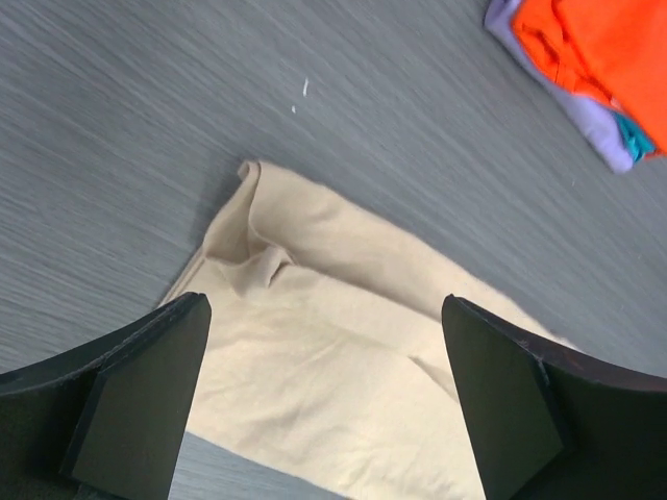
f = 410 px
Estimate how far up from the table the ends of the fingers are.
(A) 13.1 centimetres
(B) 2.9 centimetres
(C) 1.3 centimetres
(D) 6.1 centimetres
(A)
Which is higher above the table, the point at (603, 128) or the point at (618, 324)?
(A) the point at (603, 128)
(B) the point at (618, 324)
(A)
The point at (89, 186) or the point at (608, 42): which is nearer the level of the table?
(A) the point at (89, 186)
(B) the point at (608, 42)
(A)
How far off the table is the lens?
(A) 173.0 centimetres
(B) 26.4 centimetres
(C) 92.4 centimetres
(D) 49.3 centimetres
(B)
